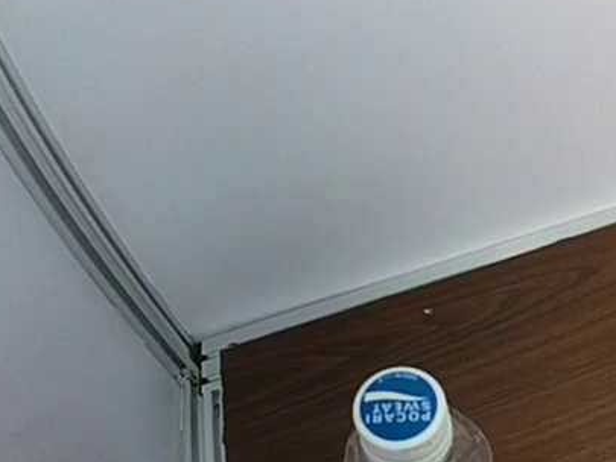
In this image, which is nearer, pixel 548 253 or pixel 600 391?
pixel 600 391

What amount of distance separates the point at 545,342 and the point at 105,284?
377 millimetres

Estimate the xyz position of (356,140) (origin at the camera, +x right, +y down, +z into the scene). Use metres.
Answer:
(0.039, -0.074, 0.414)

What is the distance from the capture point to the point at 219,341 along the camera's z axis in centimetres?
51.4

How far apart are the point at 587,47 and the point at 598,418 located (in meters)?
0.31

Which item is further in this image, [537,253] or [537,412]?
[537,253]

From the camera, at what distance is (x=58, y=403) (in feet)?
1.01

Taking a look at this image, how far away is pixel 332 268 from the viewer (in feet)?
1.61

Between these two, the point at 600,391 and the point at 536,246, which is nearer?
the point at 600,391

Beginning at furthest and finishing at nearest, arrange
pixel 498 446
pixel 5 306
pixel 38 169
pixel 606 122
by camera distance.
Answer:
pixel 606 122 → pixel 38 169 → pixel 498 446 → pixel 5 306

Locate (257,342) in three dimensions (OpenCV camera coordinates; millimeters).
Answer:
(-49, 106, 482)

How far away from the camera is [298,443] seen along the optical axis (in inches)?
15.12

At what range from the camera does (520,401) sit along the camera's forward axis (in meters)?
0.35

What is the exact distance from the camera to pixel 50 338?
33.1cm

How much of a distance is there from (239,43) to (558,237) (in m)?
0.34

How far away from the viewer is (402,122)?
40.8 centimetres

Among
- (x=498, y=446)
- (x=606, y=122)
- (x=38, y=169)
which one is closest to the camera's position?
(x=498, y=446)

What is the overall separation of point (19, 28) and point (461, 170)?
0.38m

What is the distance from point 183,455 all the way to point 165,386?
0.229 ft

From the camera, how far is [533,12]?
355 millimetres

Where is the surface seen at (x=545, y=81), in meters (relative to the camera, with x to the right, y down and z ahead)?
(0.197, -0.133, 0.392)

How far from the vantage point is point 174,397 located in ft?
1.58

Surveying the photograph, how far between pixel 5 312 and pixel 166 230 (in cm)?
17.6
